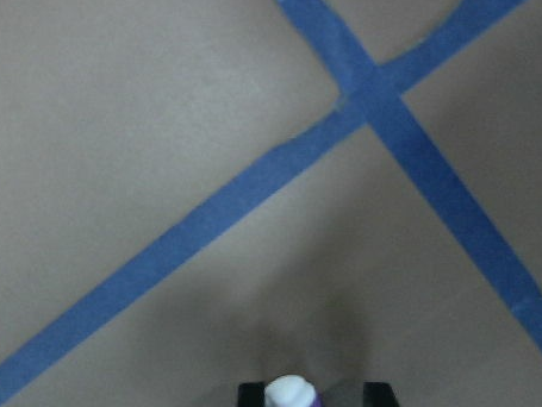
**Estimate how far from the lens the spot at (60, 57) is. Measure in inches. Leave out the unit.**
5.5

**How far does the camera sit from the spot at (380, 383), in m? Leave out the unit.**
0.154

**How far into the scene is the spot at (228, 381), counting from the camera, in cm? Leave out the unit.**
16.1

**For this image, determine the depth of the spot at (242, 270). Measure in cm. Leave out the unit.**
15.2

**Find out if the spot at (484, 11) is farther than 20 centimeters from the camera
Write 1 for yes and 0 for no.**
0

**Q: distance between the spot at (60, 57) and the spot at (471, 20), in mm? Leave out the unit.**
100

